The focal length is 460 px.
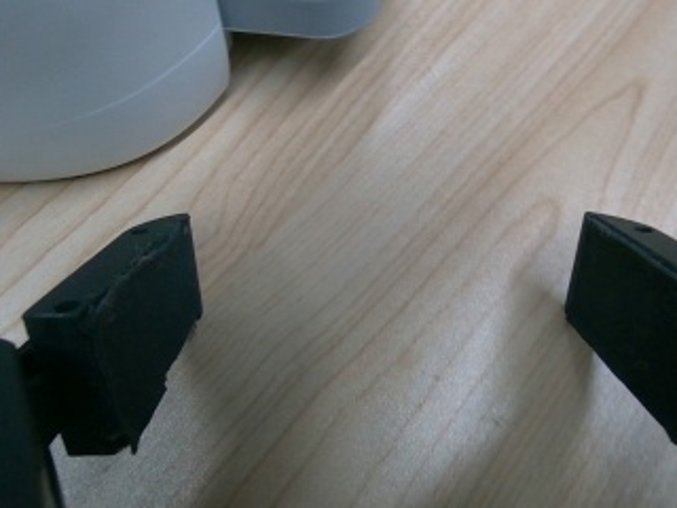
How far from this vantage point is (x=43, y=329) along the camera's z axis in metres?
0.062

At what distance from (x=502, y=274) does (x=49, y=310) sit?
8.8cm

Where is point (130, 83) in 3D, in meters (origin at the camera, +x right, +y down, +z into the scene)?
(-0.044, -0.036, 0.097)

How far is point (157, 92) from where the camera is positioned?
102mm

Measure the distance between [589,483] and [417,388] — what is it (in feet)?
0.121

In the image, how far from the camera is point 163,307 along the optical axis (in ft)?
0.261

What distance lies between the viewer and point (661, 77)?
0.128m

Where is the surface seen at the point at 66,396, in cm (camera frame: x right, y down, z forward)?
(-3.8, 2.0, 6.5)

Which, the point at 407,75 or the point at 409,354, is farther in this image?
the point at 407,75

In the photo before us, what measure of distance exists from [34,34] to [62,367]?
0.194 feet

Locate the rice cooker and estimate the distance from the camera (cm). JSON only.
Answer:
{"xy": [53, 85], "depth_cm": 9.1}

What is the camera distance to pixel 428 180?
115 mm

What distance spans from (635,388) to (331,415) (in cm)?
5.5

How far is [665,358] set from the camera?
6.8 cm

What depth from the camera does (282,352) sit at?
0.099 m

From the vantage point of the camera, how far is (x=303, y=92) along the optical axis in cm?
12.8

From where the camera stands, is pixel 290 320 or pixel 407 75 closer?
pixel 290 320

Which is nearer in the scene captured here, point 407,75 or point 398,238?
point 398,238
